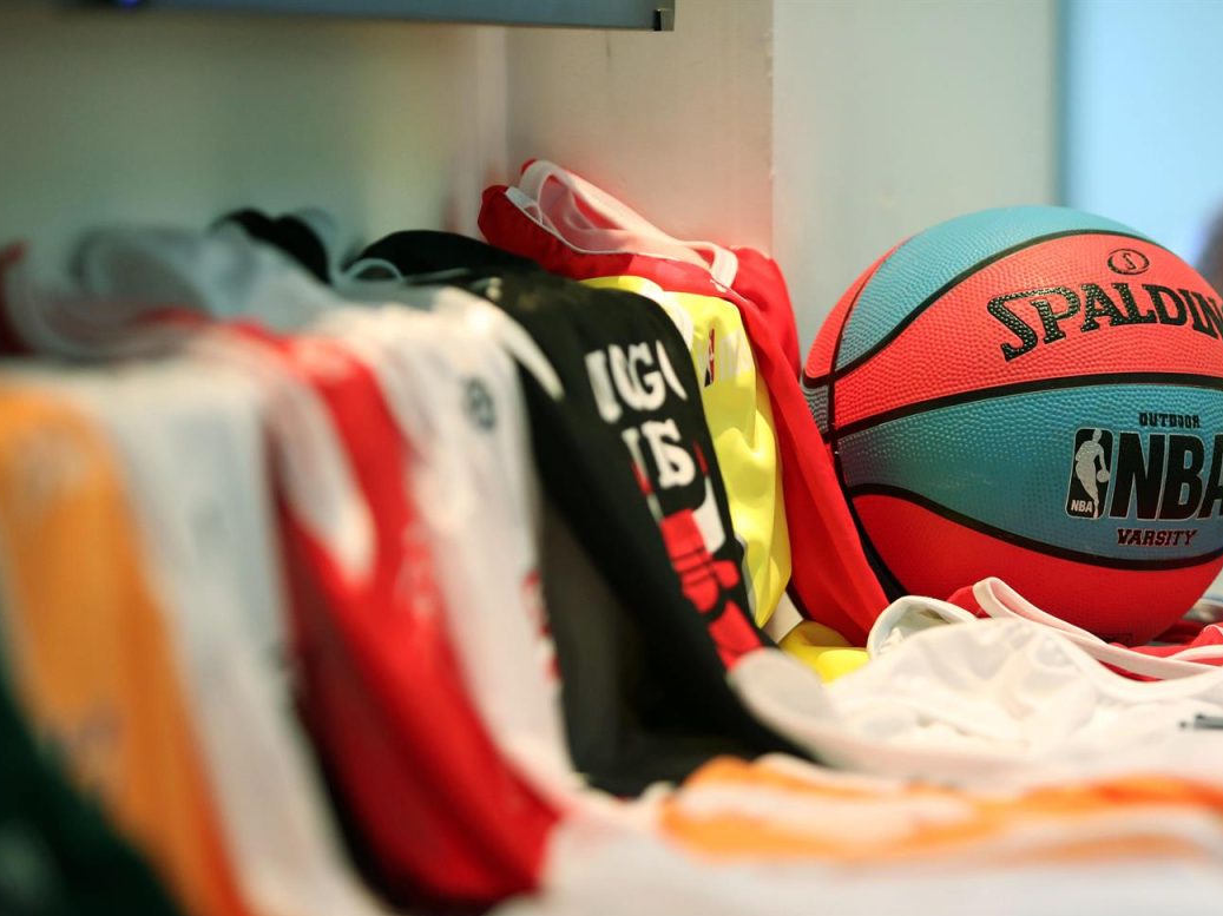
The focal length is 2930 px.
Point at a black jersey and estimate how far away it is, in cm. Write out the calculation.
Position in the image: (619, 520)
Endpoints: (538, 270), (696, 764)
Apparent size = √((696 - 538)² + (764 - 270)²) = 519 px
Physical size ≈ 26.2 cm
Depth = focal length × physical size / apparent size = 2930 × 26.2 / 519 = 147.9 cm
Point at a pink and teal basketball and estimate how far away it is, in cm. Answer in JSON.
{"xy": [1044, 416], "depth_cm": 164.2}
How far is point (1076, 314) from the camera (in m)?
1.659
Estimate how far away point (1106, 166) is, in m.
3.955
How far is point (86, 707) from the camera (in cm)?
114.5
